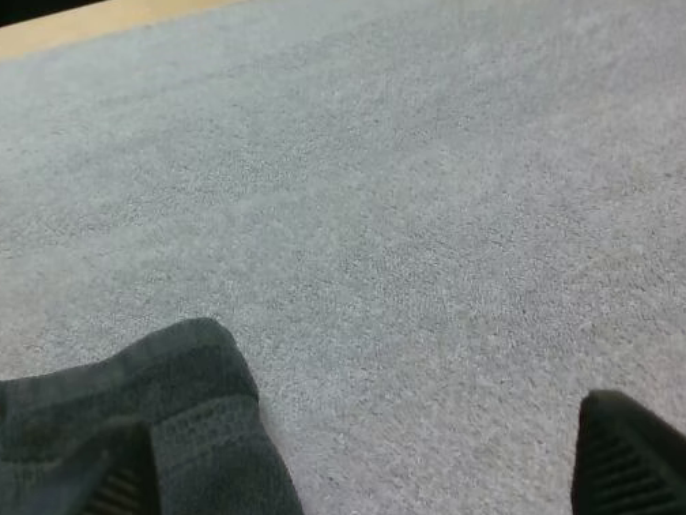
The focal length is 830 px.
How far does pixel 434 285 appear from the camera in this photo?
1.003 feet

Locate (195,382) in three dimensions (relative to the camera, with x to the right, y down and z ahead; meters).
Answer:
(-0.048, 0.041, 0.271)

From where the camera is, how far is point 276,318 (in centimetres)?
30.4

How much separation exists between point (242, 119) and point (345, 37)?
0.081 m

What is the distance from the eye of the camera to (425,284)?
1.007 ft

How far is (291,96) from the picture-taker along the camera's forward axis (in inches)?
16.02

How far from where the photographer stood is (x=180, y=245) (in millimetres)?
339

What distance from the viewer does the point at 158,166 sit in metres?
0.379

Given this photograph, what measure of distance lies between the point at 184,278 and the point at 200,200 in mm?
47

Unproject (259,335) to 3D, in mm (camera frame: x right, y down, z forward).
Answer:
(-30, 28, 298)

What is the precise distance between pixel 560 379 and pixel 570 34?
0.212m

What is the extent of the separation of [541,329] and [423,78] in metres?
0.165

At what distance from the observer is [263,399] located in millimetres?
277

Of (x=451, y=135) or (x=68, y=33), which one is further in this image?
(x=68, y=33)

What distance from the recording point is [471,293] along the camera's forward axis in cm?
30.1

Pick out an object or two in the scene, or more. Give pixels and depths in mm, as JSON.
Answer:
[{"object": "folded towel", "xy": [222, 487], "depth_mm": 242}]

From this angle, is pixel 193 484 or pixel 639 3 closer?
pixel 193 484
